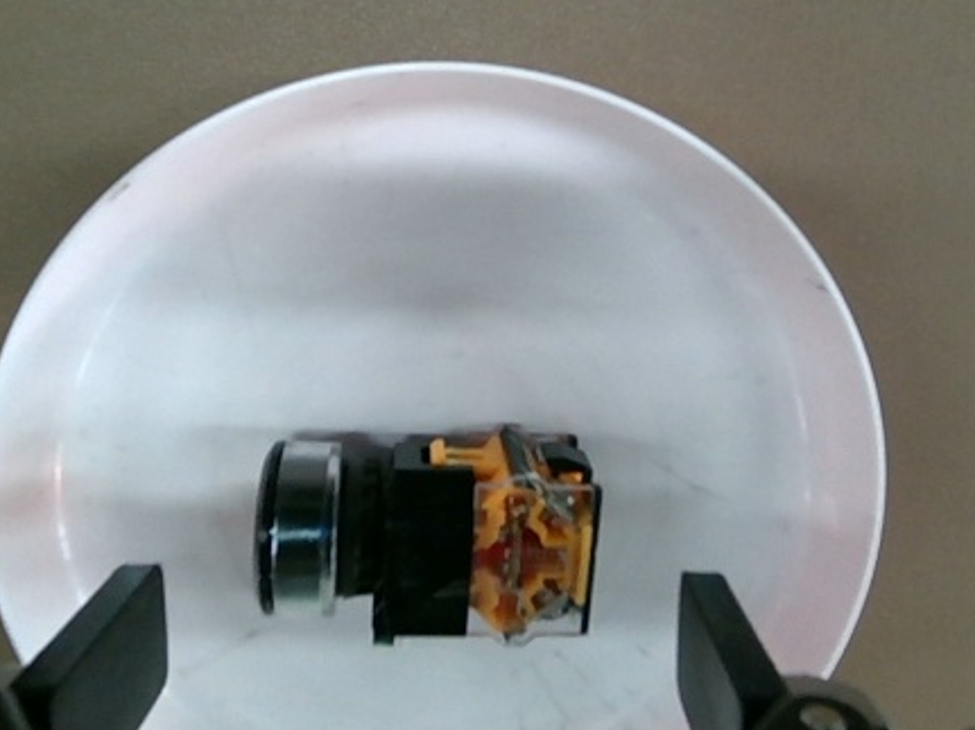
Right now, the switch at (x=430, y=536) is 0.4 in from the gripper tips.
